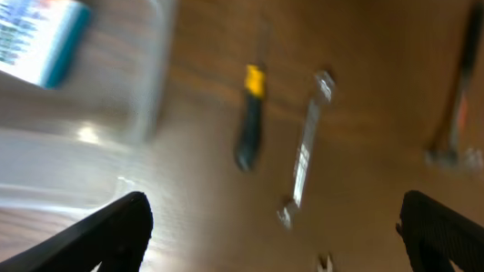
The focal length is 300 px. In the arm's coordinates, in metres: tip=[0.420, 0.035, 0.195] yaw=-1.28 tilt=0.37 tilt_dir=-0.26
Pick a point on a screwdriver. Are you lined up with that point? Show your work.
Screwdriver: pixel (249, 140)
Going straight down, the gripper lands at: (230, 118)
Gap right in the picture ≈ 0.017 m
Gap up in the picture ≈ -0.020 m
Picture right, in the arm's axes = (cos(yaw), sin(yaw)) = (cos(-1.28), sin(-1.28)) = (0.287, -0.958)
Picture up, in the arm's axes = (-sin(yaw), cos(yaw)) = (0.958, 0.287)
Move = gap right · picture right + gap up · picture up = 0.017 · (0.287, -0.958) + (-0.020) · (0.958, 0.287) = (-0.014, -0.022) m
Target = tip + move = (0.420, 0.035) + (-0.014, -0.022) = (0.406, 0.013) m
Length of the move = √((-0.014)² + (-0.022)²) = 0.026 m
Lined up (within 0.02 m)? 0.026 ≥ 0.02, so no
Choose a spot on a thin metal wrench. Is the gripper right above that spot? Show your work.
Thin metal wrench: pixel (324, 81)
Going straight down, the gripper lands at: (230, 118)
Gap right in the picture ≈ 0.097 m
Gap up in the picture ≈ 0.037 m
Picture right, in the arm's axes = (cos(yaw), sin(yaw)) = (cos(-1.28), sin(-1.28)) = (0.287, -0.958)
Picture up, in the arm's axes = (-sin(yaw), cos(yaw)) = (0.958, 0.287)
Move = gap right · picture right + gap up · picture up = 0.097 · (0.287, -0.958) + 0.037 · (0.958, 0.287) = (0.063, -0.082) m
Target = tip + move = (0.420, 0.035) + (0.063, -0.082) = (0.483, -0.047) m
Length of the move = √(0.063² + (-0.082)²) = 0.103 m
Lined up (within 0.02 m)? 0.103 ≥ 0.02, so no
